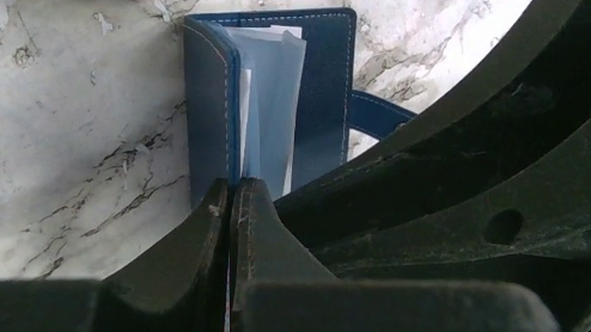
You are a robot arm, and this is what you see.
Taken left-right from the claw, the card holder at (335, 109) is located 0.043m right.
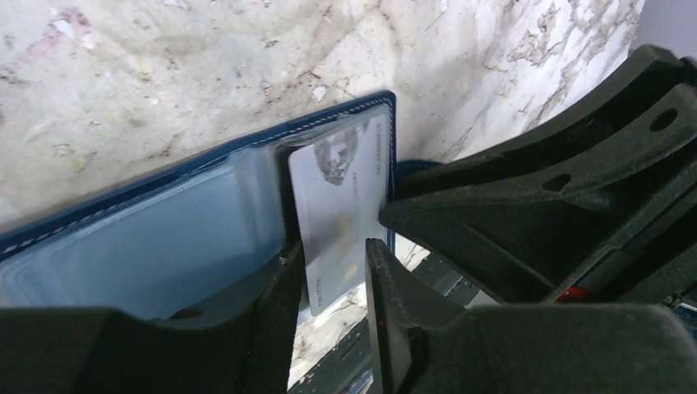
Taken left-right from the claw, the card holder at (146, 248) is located 0.056m left.
